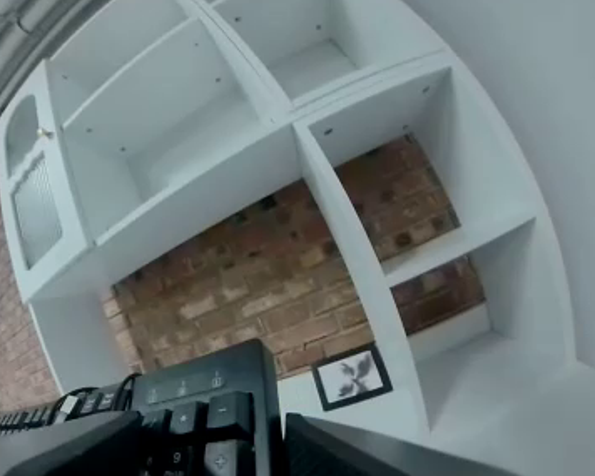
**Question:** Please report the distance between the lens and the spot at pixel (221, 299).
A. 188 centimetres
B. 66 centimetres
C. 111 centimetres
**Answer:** B

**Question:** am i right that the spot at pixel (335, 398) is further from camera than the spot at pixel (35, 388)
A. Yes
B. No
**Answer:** B

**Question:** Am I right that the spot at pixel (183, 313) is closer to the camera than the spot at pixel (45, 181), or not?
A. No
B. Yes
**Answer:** A

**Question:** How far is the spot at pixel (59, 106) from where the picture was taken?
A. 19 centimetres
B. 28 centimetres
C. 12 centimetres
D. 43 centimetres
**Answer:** D

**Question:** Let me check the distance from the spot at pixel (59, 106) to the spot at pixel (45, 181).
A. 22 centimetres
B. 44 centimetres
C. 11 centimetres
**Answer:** A

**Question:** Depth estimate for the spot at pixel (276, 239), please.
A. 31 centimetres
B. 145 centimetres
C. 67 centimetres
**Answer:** C

